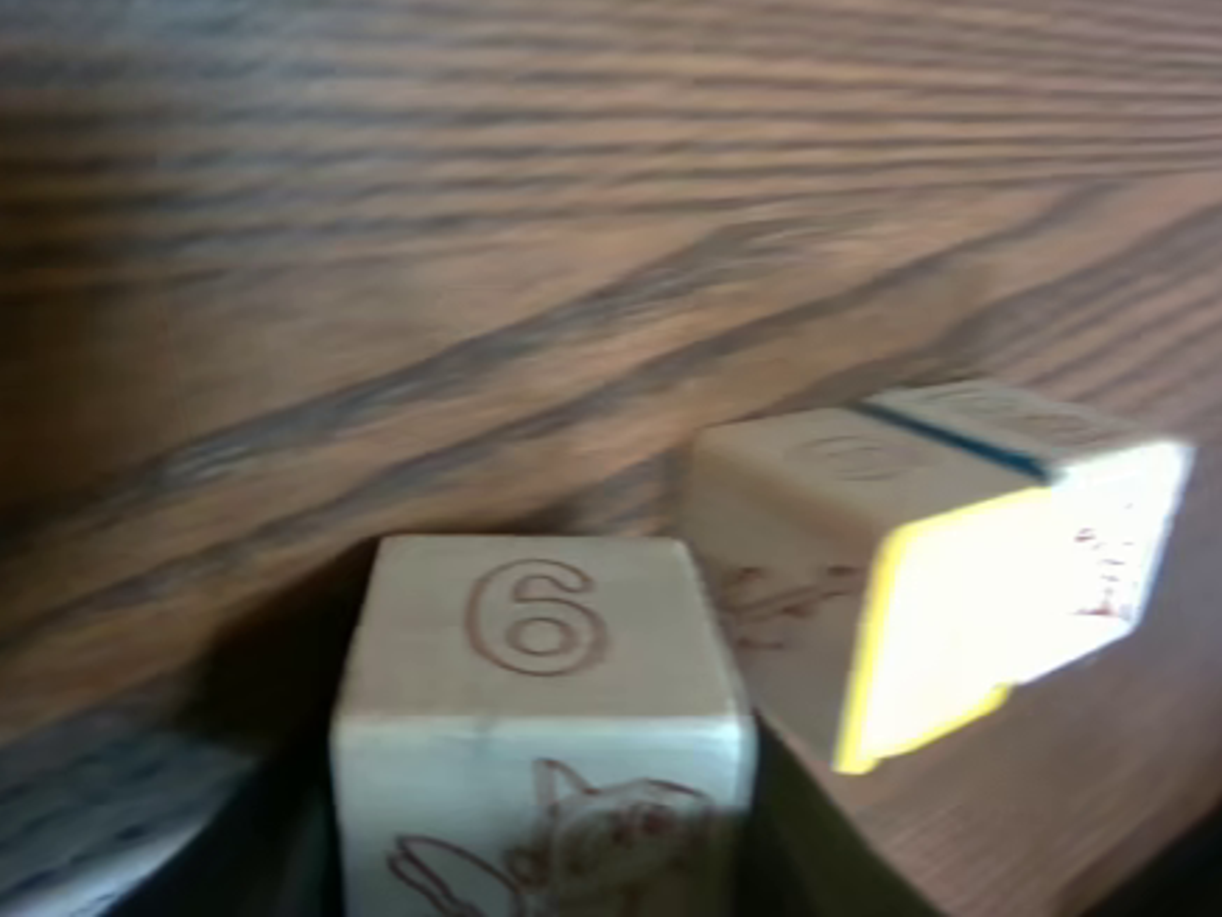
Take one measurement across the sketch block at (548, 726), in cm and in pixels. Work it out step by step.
Physical span ≈ 3.2 cm
Edge pixels: (334, 726), (750, 726)
Apparent span = 750 − 334 = 416 px
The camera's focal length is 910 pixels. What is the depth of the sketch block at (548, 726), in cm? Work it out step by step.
Depth = focal length × physical span ÷ apparent span = 910 × 3.2 ÷ 416 = 7.0 cm
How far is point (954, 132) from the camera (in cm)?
12.1
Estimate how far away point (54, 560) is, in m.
0.08
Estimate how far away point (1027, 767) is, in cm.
20.0
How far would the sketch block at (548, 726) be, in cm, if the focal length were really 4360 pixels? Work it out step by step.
Depth = focal length × physical span ÷ apparent span = 4360 × 3.2 ÷ 416 = 33.5 cm
